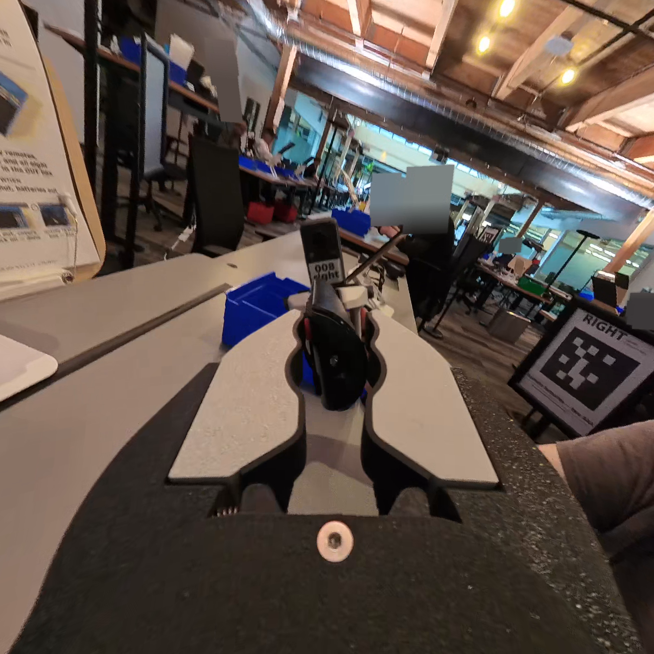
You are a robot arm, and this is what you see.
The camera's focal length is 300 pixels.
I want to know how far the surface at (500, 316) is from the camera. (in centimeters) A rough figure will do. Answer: 401 centimeters.
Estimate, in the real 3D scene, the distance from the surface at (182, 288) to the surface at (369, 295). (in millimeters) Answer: 542 millimeters.
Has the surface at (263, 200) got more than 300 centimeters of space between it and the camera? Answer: Yes.
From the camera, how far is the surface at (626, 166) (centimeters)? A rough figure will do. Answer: 457 centimeters.
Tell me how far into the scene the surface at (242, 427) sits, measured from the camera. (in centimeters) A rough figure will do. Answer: 7 centimeters.
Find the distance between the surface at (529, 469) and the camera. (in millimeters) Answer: 63 millimeters.
